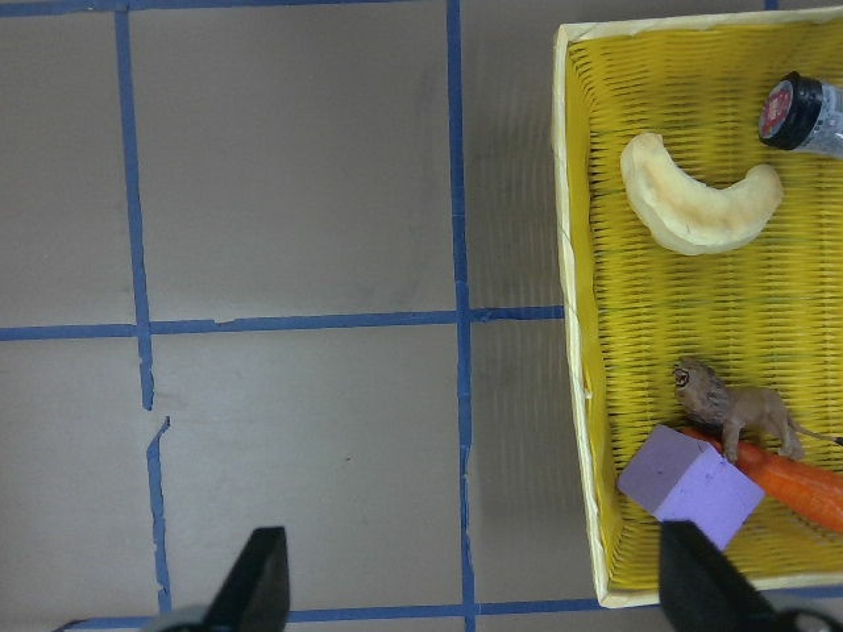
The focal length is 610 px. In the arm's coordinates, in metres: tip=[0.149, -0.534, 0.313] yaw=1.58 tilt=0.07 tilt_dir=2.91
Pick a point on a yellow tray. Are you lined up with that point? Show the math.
Yellow tray: at (756, 310)
Going straight down, the gripper lands at: (437, 380)
Error right in the picture ≈ 0.239 m
Error up in the picture ≈ 0.048 m
Picture right, in the arm's axes = (cos(yaw), sin(yaw)) = (cos(1.58), sin(1.58)) = (-0.009, 1.000)
Picture up, in the arm's axes = (-sin(yaw), cos(yaw)) = (-1.000, -0.009)
Move = error right · picture right + error up · picture up = 0.239 · (-0.009, 1.000) + 0.048 · (-1.000, -0.009) = (-0.050, 0.239) m
Target = tip + move = (0.149, -0.534) + (-0.050, 0.239) = (0.099, -0.295) m
Distance to move = √((-0.050)² + 0.239²) = 0.244 m
Lined up (within 0.02 m)? 0.244 ≥ 0.02, so no
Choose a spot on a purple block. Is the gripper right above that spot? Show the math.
Purple block: at (677, 477)
Going straight down, the gripper lands at: (437, 380)
Error right in the picture ≈ 0.156 m
Error up in the picture ≈ -0.060 m
Picture right, in the arm's axes = (cos(yaw), sin(yaw)) = (cos(1.58), sin(1.58)) = (-0.009, 1.000)
Picture up, in the arm's axes = (-sin(yaw), cos(yaw)) = (-1.000, -0.009)
Move = error right · picture right + error up · picture up = 0.156 · (-0.009, 1.000) + (-0.060) · (-1.000, -0.009) = (0.059, 0.157) m
Target = tip + move = (0.149, -0.534) + (0.059, 0.157) = (0.208, -0.377) m
Distance to move = √(0.059² + 0.157²) = 0.168 m
Lined up (within 0.02 m)? 0.168 ≥ 0.02, so no
